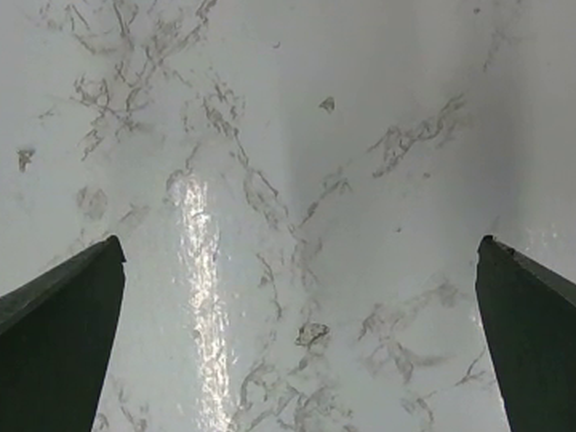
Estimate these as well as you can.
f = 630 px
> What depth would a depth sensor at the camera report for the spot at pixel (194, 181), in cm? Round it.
approximately 23 cm
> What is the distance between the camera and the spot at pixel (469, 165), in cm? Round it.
approximately 21 cm
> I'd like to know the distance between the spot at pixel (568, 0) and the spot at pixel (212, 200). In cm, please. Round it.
approximately 14 cm
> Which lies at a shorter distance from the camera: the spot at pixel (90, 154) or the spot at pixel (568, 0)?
the spot at pixel (568, 0)
